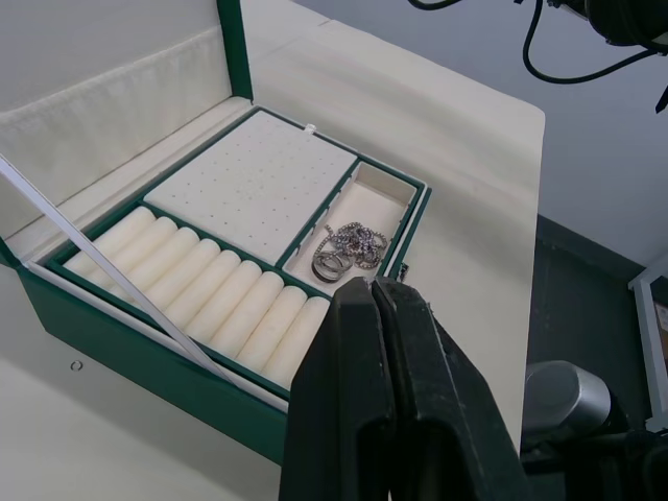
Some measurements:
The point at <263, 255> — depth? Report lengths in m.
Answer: I'd estimate 0.241 m.
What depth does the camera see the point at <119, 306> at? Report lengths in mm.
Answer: The depth is 192 mm.
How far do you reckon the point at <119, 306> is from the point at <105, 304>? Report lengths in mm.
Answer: Approximately 6 mm.
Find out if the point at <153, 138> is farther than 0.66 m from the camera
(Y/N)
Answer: N.
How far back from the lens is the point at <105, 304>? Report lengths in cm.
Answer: Roughly 19.0 cm from the viewpoint.
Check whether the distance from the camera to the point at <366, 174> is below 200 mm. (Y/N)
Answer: N.
